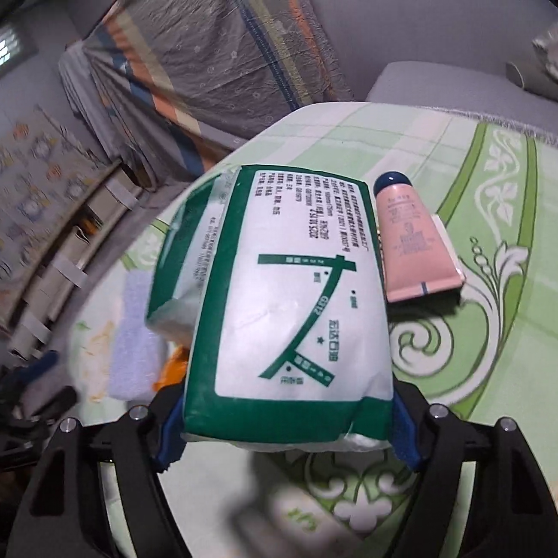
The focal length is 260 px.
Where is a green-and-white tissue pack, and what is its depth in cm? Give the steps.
Location: (288, 300)
Edges: (201, 301), (387, 318)
Apparent size = sqrt((387 - 201)^2 + (318 - 301)^2) = 187 px
Actual size ≈ 7.0 cm
Depth = focal length * actual size / apparent size = 260 * 7.0 / 187 = 9.7 cm
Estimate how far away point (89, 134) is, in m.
1.603
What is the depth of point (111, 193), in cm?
189.2
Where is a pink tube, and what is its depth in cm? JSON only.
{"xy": [414, 240], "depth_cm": 16.3}
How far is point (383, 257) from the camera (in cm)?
17.9
